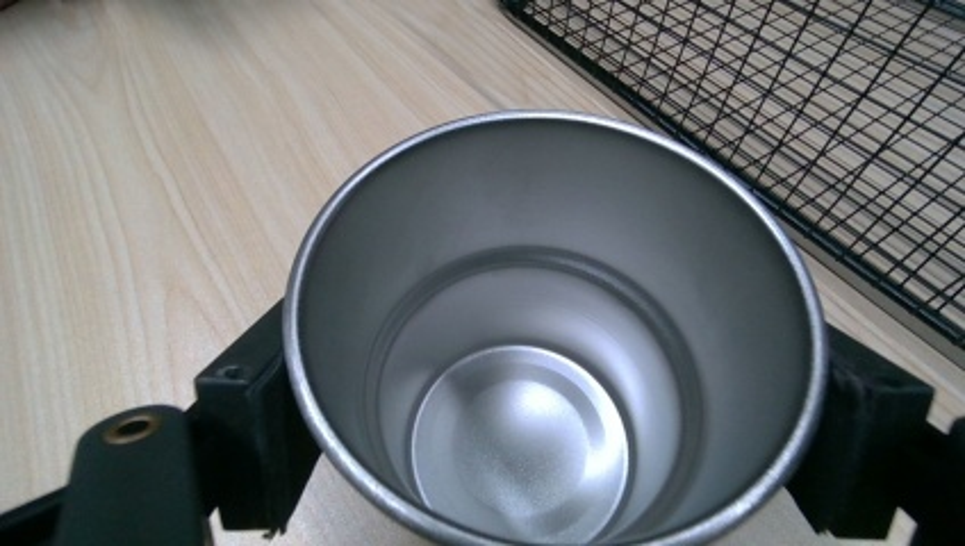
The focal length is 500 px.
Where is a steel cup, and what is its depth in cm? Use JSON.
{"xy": [551, 331], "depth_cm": 12.0}
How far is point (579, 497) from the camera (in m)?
0.101
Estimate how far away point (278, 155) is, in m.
0.214
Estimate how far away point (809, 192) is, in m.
0.199
